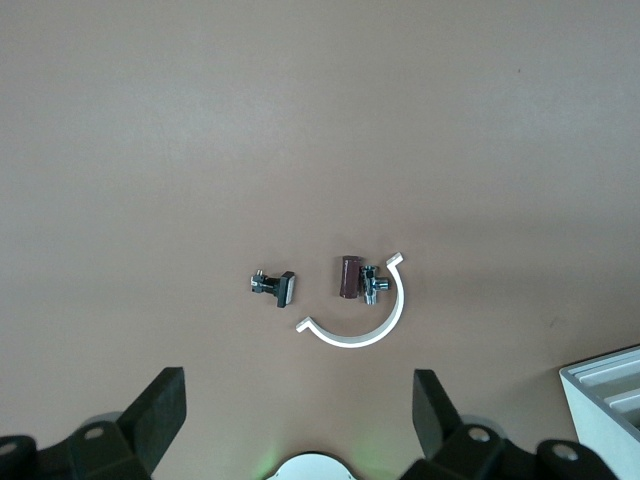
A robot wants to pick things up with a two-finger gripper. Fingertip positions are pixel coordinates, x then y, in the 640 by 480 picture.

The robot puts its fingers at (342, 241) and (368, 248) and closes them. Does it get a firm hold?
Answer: No

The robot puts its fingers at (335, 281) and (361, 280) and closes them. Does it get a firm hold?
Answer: Yes

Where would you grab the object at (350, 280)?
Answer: [[335, 273], [364, 275]]

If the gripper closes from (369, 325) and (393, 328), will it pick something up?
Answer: Yes

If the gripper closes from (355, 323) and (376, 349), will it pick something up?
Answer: Yes

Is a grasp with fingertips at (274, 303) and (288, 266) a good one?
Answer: Yes

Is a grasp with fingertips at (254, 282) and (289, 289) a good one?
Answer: No

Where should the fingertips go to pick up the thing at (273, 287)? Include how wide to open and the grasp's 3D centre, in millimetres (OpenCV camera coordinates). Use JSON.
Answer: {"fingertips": [[277, 311], [280, 260]], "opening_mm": 84, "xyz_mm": [-69, 66, 604]}

